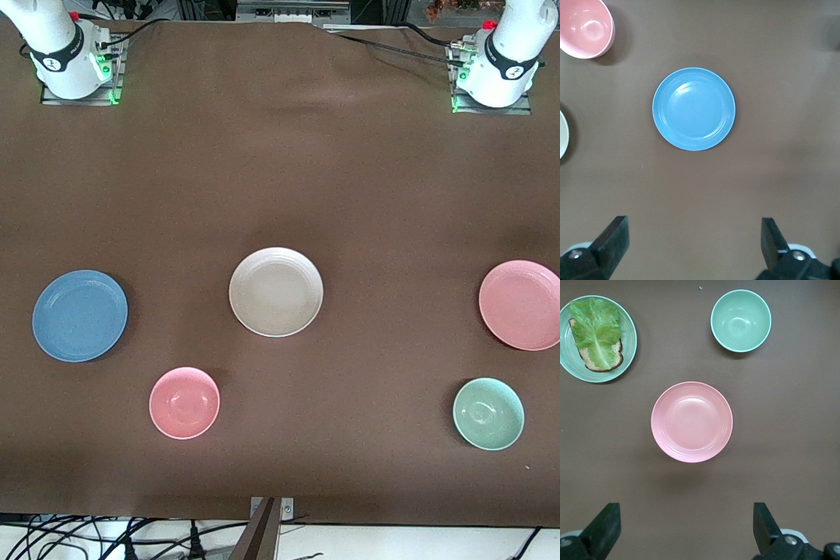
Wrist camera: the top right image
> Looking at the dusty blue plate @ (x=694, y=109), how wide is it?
~20.1 cm.
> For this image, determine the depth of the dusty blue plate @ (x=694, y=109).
~56.0 cm.
